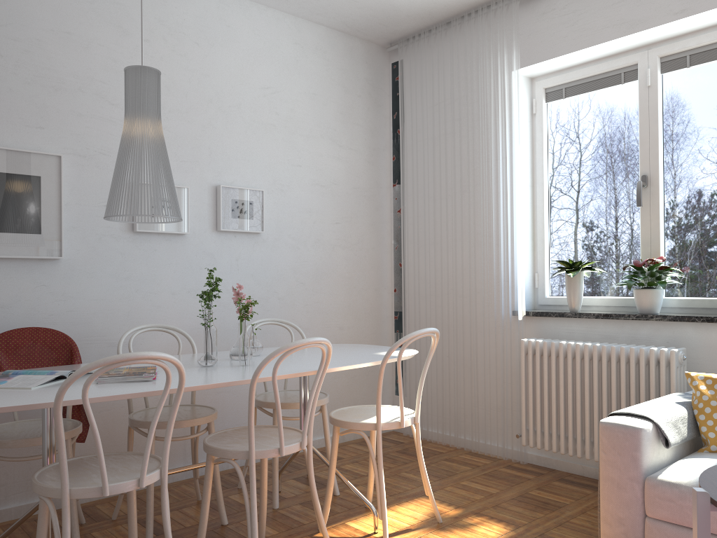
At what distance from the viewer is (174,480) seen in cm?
353

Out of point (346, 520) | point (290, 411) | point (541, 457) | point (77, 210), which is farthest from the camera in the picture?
point (290, 411)

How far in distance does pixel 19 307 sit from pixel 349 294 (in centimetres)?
213

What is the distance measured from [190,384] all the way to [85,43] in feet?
6.98

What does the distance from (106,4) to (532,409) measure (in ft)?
10.6

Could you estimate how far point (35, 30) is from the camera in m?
3.08

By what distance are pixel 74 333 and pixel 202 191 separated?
1.08 meters

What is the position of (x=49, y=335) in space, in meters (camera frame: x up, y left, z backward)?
(-0.26, 1.44, -2.89)

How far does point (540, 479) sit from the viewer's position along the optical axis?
350 cm

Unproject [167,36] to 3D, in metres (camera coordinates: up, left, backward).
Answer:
(1.39, 1.09, -3.55)

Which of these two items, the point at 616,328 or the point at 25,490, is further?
the point at 616,328

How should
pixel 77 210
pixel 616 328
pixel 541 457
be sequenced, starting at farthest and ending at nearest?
pixel 541 457 > pixel 616 328 > pixel 77 210

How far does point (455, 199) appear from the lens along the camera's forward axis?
4149mm

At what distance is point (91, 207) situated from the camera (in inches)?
128

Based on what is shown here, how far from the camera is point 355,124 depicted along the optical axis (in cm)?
450

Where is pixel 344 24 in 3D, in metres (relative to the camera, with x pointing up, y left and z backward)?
(1.76, 0.10, -4.30)

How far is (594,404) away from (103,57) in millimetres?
3193

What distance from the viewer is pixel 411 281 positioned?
176 inches

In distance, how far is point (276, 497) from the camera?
3093 mm

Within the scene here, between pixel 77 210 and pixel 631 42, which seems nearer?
pixel 77 210

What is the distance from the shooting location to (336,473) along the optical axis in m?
2.88

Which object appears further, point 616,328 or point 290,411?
point 290,411

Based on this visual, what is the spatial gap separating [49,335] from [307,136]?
2.11 m
